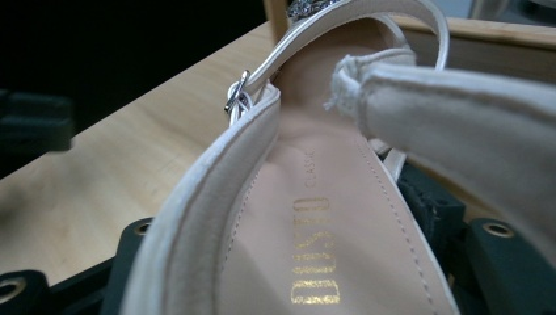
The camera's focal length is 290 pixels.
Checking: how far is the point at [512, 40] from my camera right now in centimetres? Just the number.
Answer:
28.7
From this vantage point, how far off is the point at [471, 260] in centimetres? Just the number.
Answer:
6.1
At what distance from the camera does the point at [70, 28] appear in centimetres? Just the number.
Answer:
49.8
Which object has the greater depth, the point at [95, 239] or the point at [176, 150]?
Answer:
point at [176, 150]
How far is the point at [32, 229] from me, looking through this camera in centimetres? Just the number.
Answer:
24.0
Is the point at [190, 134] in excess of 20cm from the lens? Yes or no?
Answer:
yes
